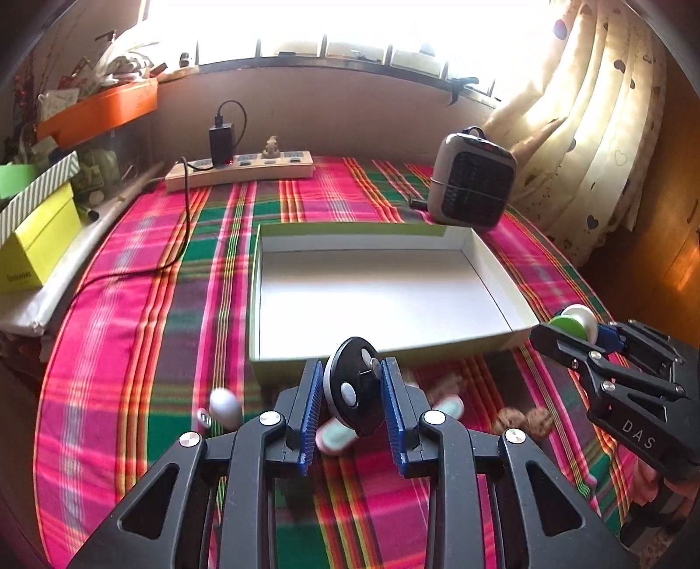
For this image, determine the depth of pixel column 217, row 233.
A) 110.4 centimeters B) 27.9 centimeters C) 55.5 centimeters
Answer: B
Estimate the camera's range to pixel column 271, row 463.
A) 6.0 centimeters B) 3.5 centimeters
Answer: A
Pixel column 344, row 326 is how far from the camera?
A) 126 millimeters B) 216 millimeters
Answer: B
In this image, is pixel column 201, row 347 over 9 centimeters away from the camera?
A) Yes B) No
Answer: A
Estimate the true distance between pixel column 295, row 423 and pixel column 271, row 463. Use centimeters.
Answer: 1.5 centimeters
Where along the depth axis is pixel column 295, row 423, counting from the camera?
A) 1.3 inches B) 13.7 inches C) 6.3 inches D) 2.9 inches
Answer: D
